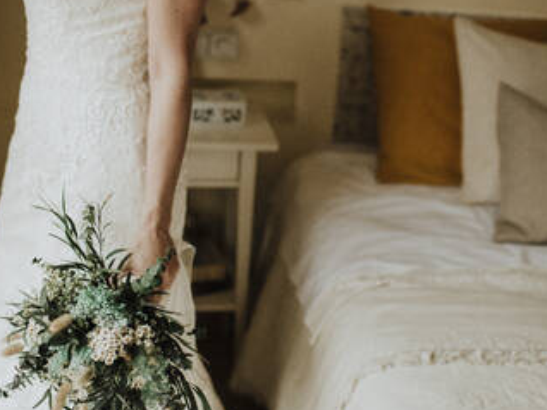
Q: how long the white nightstand in real life
(in m) A rough figure will do. Digits only.
A: 0.6
Q: If I'm looking through this camera, how far away is the mustard yellow pillow at (429, 90)? (in m) A rough figure will do. Digits only.
A: 2.3
